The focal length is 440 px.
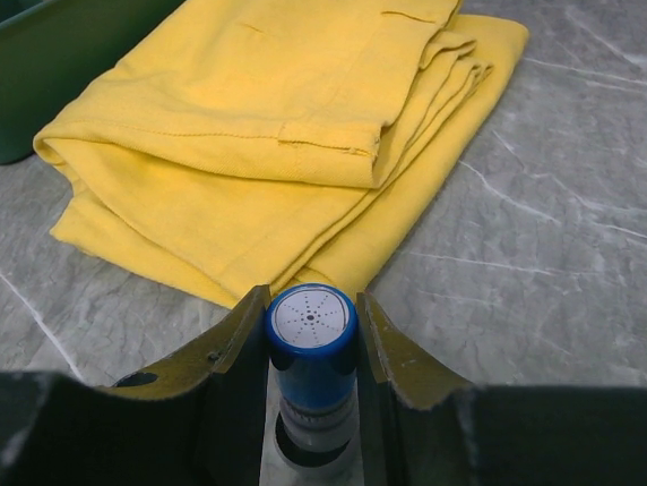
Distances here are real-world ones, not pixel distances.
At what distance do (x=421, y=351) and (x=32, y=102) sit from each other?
0.347 m

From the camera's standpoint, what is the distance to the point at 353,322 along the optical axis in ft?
0.374

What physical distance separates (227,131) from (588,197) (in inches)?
8.02

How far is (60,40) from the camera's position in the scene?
0.316m

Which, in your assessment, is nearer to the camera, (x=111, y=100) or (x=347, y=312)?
(x=347, y=312)

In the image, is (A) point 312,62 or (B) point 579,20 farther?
(B) point 579,20

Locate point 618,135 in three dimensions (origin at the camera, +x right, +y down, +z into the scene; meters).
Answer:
(0.179, -0.065, 0.263)

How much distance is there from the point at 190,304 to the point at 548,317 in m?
0.175

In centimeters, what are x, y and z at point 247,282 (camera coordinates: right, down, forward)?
(-3.4, 1.8, 20.0)

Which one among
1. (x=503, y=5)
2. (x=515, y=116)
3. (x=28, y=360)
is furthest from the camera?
(x=503, y=5)

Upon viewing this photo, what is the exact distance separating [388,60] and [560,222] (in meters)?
0.147

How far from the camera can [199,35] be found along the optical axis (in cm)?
33.9

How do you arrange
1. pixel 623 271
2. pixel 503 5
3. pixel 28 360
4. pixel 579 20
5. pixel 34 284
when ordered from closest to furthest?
pixel 623 271 < pixel 28 360 < pixel 34 284 < pixel 579 20 < pixel 503 5

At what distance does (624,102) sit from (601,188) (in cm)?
8.4

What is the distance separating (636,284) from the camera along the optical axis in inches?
7.92

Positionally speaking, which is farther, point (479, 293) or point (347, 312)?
point (479, 293)

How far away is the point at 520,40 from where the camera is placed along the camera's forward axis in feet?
1.008

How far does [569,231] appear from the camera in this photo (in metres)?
0.225

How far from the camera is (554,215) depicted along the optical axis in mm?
233

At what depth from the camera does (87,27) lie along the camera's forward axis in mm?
326

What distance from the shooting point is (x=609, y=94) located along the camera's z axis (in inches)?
11.29

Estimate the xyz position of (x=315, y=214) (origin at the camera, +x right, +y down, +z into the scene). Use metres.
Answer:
(-0.004, -0.014, 0.227)

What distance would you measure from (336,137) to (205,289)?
0.103m
